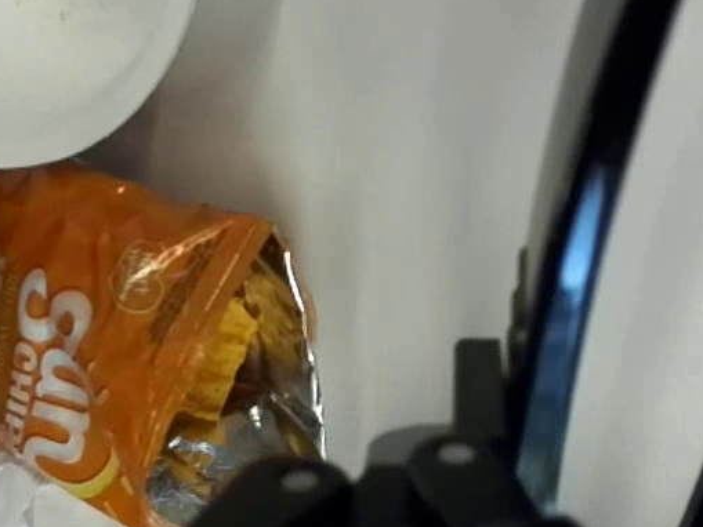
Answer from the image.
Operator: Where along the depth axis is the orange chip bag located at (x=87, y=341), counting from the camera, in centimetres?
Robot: Around 28.6 centimetres.
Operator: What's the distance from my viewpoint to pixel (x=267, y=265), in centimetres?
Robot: 30.6 centimetres, roughly.
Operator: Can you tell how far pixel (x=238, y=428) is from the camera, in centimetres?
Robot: It's about 34.9 centimetres away.
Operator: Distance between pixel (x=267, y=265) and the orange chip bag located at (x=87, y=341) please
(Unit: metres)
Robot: Estimated: 0.055 metres.
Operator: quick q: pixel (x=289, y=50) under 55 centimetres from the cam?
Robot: yes
